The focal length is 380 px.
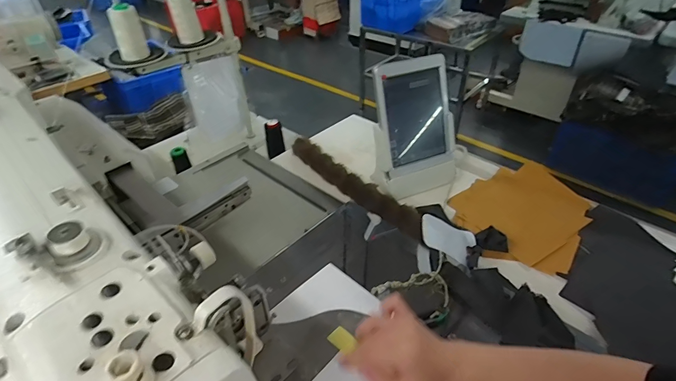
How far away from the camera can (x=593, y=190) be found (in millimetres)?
2385

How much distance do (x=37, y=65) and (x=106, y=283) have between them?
67.28 inches

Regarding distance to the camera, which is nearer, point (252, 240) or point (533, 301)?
point (533, 301)

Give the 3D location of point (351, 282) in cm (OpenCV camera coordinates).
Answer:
(2.0, 13.7, 57.1)

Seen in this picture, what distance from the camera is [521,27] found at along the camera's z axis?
2.487 metres

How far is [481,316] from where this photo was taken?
0.544 metres

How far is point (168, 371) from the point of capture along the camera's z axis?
0.707ft

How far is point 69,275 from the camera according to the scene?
0.268 metres

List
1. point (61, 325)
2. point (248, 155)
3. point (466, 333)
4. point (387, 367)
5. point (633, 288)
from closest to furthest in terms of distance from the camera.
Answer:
point (61, 325) → point (387, 367) → point (466, 333) → point (633, 288) → point (248, 155)

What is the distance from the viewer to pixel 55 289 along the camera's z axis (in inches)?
10.21

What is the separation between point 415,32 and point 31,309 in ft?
8.246

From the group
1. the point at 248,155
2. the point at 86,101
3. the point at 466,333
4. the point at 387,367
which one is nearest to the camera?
the point at 387,367

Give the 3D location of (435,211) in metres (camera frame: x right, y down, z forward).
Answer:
(0.176, 0.039, 0.688)

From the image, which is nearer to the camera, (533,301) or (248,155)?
(533,301)

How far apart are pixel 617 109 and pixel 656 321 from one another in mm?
2238

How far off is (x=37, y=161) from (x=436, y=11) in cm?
251.3

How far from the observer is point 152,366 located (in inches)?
8.52

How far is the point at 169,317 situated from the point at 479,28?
101.09 inches

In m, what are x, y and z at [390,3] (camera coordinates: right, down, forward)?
(0.316, -1.119, 2.288)

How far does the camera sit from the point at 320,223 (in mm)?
696

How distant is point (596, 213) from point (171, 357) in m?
0.731

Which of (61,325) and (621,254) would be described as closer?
(61,325)

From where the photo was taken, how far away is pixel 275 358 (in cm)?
46.2
